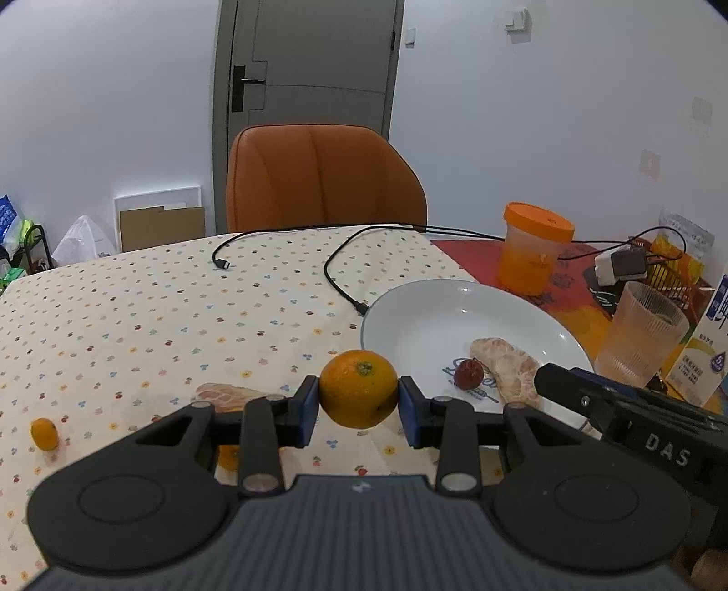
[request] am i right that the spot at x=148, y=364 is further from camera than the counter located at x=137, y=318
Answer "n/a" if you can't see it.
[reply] No
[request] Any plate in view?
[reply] Yes
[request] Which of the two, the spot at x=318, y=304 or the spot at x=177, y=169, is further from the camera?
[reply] The spot at x=177, y=169
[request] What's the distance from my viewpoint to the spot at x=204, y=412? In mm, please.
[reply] 87 millimetres
